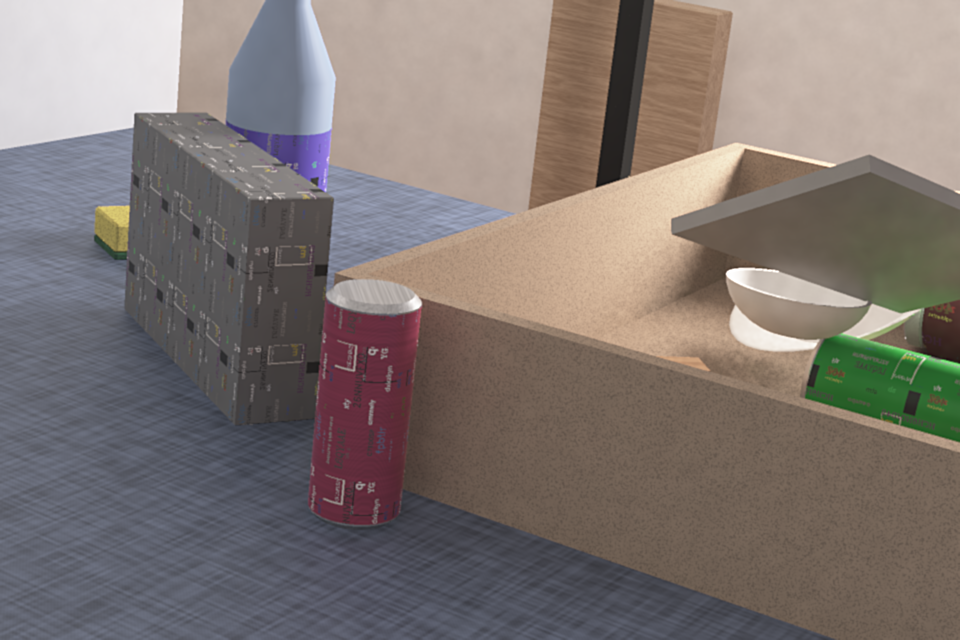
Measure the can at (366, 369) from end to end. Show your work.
Real span ≈ 14.0 cm
Edges: (350, 529), (375, 280)
Span in the image = √((375 - 350)² + (529 - 280)²) = 250 px
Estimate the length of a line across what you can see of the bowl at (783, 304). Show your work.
Real span ≈ 8.5 cm
Edges: (728, 287), (851, 326)
Span in the image = √((851 - 728)² + (326 - 287)²) = 129 px
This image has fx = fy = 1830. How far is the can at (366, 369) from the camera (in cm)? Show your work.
Distance from the camera = focal length · real span / span in the image = 1830 · 14.0 / 250 = 102.5 cm
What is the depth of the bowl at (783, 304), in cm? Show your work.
Distance from the camera = focal length · real span / span in the image = 1830 · 8.5 / 129 = 120.6 cm
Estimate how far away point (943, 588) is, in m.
0.928
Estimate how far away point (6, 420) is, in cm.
112.7
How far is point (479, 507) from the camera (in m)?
1.066
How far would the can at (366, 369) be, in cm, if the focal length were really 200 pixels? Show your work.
Distance from the camera = focal length · real span / span in the image = 200 · 14.0 / 250 = 11.2 cm
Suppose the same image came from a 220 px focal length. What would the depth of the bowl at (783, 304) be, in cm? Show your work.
Distance from the camera = focal length · real span / span in the image = 220 · 8.5 / 129 = 14.5 cm
